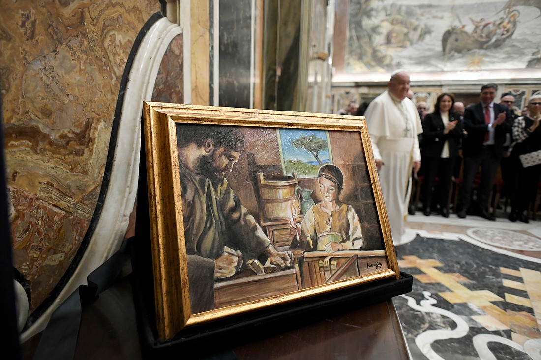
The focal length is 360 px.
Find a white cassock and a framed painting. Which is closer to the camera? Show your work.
White cassock: pixel (395, 152), depth ≈ 314.3 cm
Framed painting: pixel (259, 212), depth ≈ 84.5 cm
Depths: 84.5 < 314.3
Answer: framed painting
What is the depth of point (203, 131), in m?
0.832
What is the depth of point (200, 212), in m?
0.775
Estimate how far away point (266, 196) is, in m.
0.867
